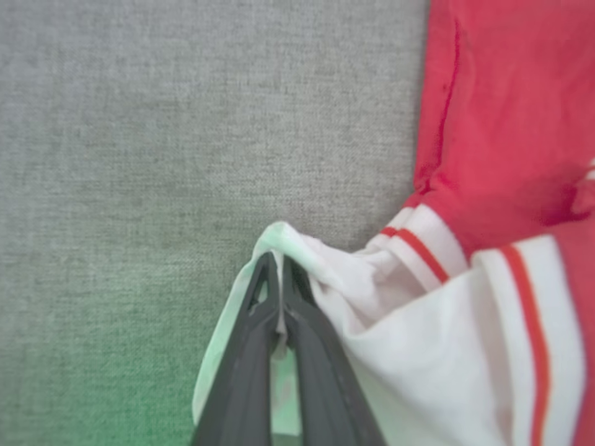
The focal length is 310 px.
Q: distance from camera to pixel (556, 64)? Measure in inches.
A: Somewhere near 4.7 inches.
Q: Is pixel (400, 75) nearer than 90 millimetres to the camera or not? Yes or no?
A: no
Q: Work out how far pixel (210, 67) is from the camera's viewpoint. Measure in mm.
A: Roughly 104 millimetres from the viewpoint.
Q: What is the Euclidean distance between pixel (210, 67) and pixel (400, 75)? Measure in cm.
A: The distance is about 7.0 centimetres.
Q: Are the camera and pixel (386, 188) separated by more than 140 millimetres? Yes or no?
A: no
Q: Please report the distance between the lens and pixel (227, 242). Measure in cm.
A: Pixel (227, 242) sits about 9.5 centimetres away.
